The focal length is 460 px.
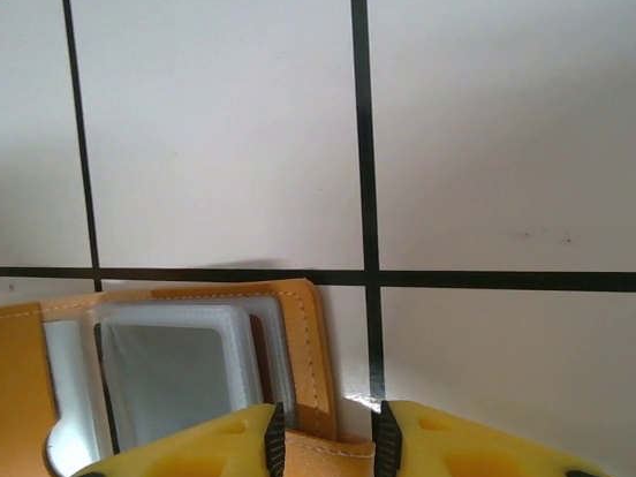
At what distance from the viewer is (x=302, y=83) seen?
0.374ft

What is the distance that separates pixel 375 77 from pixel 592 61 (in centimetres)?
4.4

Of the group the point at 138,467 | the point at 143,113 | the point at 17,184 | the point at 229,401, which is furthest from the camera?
the point at 17,184

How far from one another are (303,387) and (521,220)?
64mm

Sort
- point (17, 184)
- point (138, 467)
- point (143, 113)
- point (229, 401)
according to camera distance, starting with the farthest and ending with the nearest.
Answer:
1. point (17, 184)
2. point (143, 113)
3. point (229, 401)
4. point (138, 467)

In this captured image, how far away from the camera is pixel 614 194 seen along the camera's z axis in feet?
0.28

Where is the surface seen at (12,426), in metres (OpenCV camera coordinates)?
(-0.098, 0.060, 0.142)

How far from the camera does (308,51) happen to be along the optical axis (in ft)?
0.37

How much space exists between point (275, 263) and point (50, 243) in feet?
0.32

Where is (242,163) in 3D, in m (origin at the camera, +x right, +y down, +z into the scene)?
(-0.020, -0.020, 0.124)

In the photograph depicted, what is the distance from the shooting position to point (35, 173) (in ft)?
0.54

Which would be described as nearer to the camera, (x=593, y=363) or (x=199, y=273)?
(x=593, y=363)

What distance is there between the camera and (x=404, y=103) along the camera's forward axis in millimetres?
103

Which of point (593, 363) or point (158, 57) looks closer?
point (593, 363)

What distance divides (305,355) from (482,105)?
7.0 centimetres

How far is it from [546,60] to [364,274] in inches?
2.33

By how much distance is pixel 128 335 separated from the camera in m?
0.14

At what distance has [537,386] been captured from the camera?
9.5 cm

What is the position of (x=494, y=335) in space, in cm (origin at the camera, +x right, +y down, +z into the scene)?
(3.9, 2.1, 9.8)

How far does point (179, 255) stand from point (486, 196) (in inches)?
3.50

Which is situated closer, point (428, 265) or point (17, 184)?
point (428, 265)

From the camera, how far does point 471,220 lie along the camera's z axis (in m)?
0.10

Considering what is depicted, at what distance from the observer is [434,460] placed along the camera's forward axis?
0.213ft
